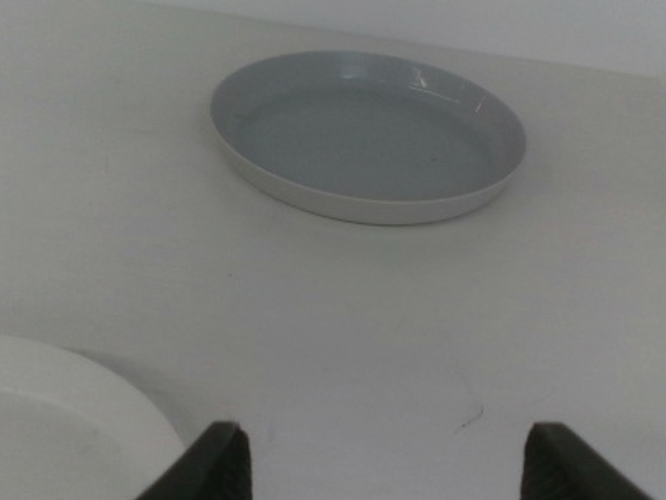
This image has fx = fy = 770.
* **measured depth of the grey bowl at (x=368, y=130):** 48.9 centimeters
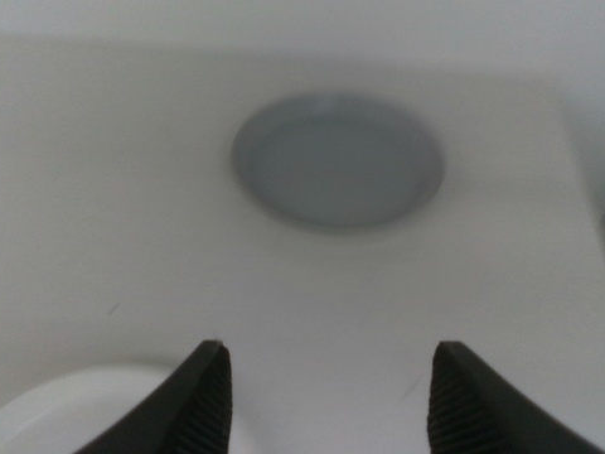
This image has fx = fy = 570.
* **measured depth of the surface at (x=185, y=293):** 41.9 centimeters
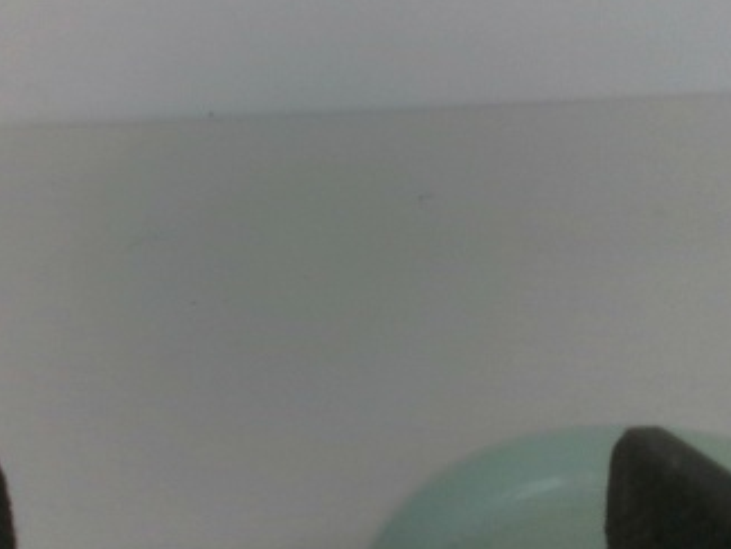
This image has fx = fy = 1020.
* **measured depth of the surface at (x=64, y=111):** 61.1 centimeters
